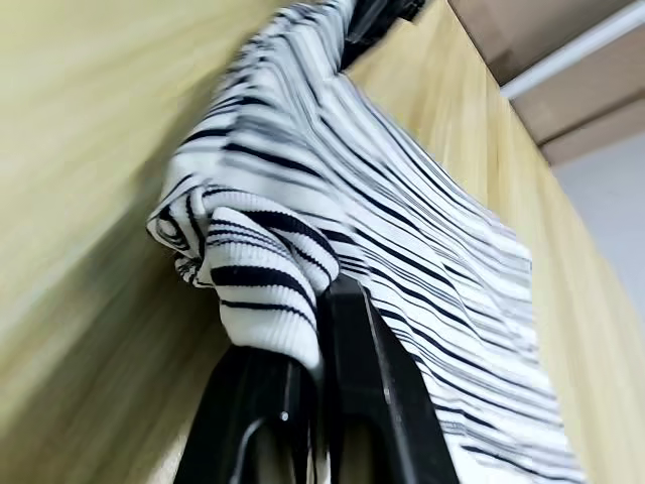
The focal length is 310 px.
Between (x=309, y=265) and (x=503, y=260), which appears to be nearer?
(x=309, y=265)

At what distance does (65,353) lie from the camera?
7.9 centimetres

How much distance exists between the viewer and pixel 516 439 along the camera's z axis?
0.540 feet

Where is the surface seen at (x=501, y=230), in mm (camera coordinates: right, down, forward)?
(161, -26, 275)

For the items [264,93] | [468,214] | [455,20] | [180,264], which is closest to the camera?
[180,264]

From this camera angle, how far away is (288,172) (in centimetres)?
11.2

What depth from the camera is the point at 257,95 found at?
0.407ft

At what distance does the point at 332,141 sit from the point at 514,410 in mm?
181

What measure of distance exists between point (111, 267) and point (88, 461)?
1.98 inches

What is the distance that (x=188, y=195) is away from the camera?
0.08m

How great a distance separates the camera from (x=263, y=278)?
0.06 m

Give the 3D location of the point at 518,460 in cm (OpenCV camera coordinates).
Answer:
(10.2, 10.4, 15.8)

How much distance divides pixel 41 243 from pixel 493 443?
20.1 centimetres

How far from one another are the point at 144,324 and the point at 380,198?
0.13m

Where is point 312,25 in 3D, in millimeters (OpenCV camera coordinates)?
(-5, -126, 165)

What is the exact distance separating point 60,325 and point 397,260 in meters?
0.14

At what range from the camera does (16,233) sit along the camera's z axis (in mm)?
81

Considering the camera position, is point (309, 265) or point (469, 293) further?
point (469, 293)

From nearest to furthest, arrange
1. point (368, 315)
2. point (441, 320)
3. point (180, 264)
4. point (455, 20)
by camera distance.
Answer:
point (368, 315), point (180, 264), point (441, 320), point (455, 20)

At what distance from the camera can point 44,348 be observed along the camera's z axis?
0.08 metres

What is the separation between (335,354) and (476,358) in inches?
5.79

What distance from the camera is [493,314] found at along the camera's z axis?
8.03 inches
